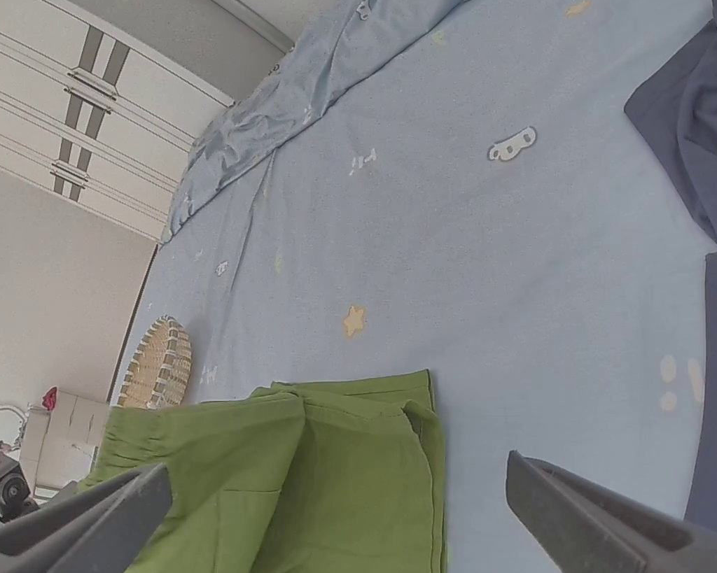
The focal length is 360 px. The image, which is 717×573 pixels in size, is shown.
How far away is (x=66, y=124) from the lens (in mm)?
1397

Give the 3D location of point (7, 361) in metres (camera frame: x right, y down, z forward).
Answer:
(-2.862, 0.614, 2.144)

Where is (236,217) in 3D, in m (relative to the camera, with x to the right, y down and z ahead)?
(-0.278, -0.160, 0.795)

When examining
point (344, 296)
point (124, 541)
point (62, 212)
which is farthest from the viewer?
point (62, 212)

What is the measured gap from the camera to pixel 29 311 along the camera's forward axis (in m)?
2.243

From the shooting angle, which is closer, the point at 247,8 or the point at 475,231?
the point at 475,231

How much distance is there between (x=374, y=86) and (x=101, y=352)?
323.4 centimetres

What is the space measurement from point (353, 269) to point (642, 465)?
0.332 m

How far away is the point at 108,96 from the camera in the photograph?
1.261 meters

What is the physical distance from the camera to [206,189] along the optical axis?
101.1 centimetres

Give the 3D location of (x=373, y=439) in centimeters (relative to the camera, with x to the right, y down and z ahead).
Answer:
(1.3, 12.3, 28.0)

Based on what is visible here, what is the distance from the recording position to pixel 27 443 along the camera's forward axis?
7.100ft

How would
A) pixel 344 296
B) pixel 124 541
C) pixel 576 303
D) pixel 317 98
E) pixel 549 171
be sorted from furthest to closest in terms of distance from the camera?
pixel 317 98
pixel 344 296
pixel 549 171
pixel 576 303
pixel 124 541

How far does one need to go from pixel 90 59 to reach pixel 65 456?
10.412 feet

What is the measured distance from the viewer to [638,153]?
233 mm

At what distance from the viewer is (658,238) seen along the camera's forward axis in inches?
8.12

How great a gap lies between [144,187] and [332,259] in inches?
76.42

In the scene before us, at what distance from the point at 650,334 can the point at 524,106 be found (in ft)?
0.820

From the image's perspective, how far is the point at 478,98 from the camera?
37.9 cm

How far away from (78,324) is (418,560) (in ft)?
10.916

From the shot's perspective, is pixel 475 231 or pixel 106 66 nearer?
pixel 475 231

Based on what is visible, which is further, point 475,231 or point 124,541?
point 475,231

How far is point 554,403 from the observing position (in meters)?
0.220
